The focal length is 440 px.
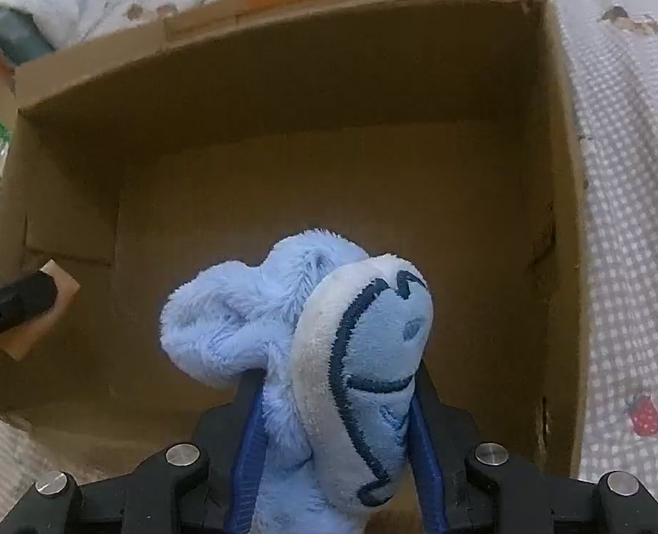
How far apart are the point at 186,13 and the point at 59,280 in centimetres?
26.8

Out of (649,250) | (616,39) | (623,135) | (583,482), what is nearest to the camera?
(583,482)

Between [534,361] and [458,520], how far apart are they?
0.147 metres

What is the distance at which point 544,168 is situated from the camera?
0.571ft

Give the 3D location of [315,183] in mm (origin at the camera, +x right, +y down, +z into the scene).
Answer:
(-8, -48, 251)

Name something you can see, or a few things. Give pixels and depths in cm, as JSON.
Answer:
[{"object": "fluffy light-blue plush toy", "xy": [314, 338], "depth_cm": 9.4}, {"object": "cardboard box", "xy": [271, 51], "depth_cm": 17.2}]

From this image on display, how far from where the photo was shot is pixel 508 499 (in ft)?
0.209

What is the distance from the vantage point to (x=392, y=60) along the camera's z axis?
0.175 metres

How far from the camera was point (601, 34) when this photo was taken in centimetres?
27.4

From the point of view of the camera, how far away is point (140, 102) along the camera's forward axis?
0.703ft

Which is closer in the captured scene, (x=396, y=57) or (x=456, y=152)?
(x=396, y=57)

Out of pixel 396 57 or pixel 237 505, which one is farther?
pixel 396 57

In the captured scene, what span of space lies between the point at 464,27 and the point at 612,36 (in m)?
0.237

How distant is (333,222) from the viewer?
0.245 meters

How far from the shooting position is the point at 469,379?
0.207 m

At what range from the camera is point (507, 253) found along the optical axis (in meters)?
0.212

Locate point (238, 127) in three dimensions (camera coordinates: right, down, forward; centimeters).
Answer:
(-5.5, -8.4, 25.3)

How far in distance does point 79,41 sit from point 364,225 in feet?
1.759
